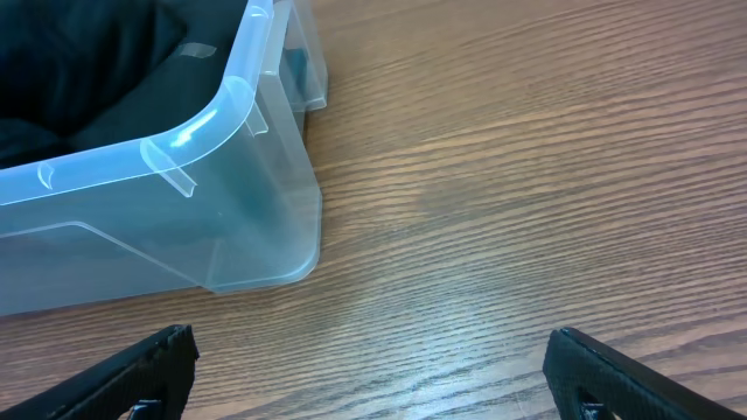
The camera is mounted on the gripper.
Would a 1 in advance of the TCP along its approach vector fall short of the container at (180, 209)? Yes
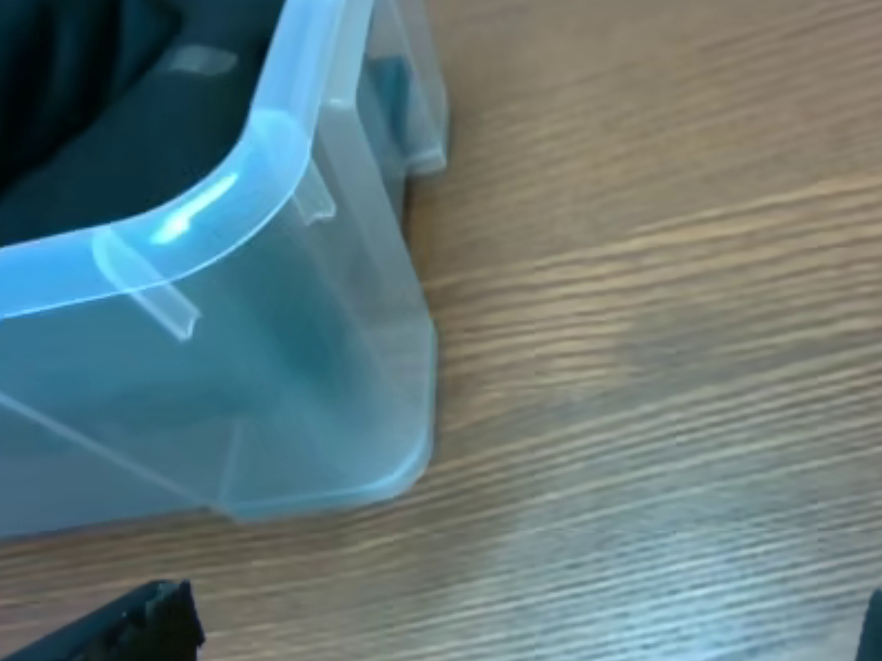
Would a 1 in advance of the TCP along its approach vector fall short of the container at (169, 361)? Yes
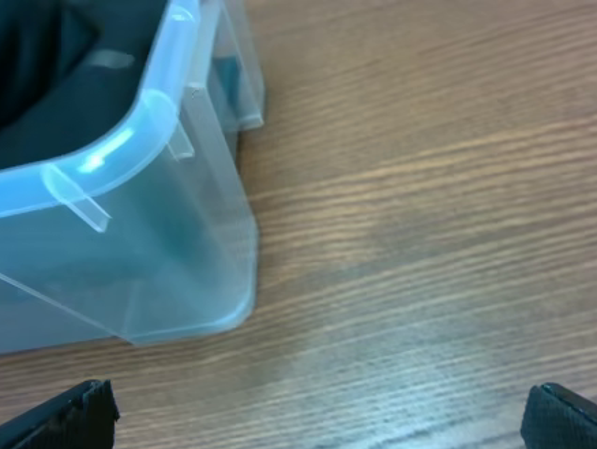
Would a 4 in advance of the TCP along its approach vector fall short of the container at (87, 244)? No
